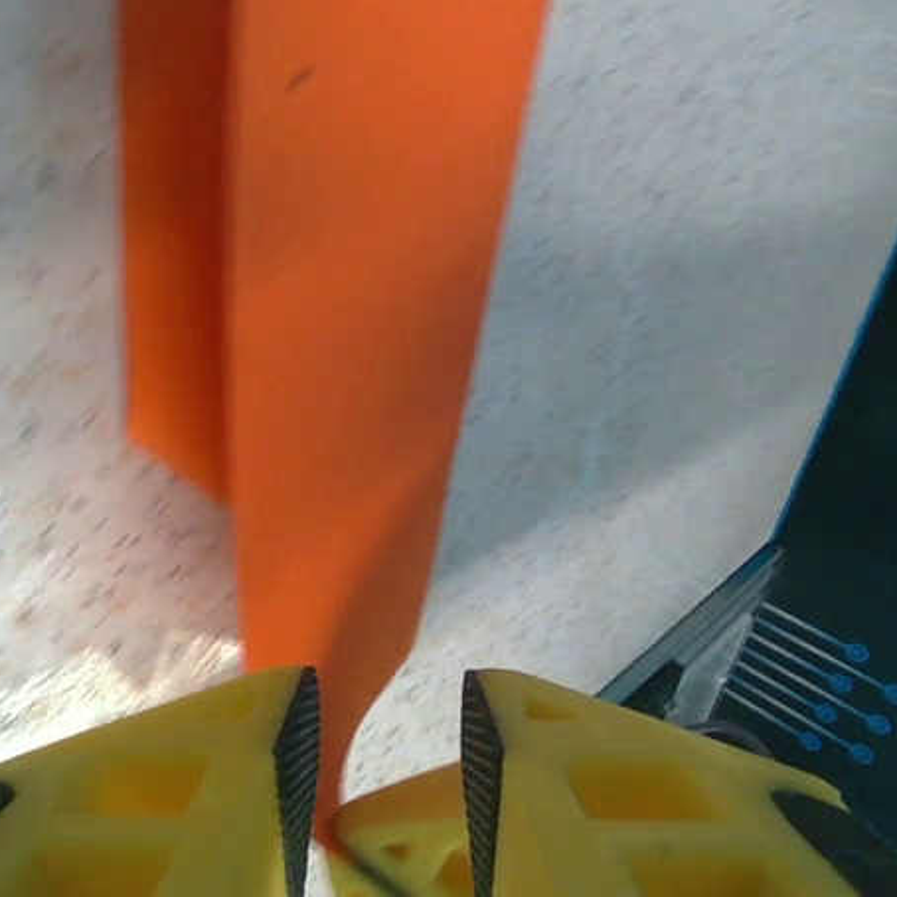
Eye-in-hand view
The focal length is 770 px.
Query: Say how far the tool tip is from the orange sheet at (311, 226). Give it in metres. Number only.
Result: 0.091
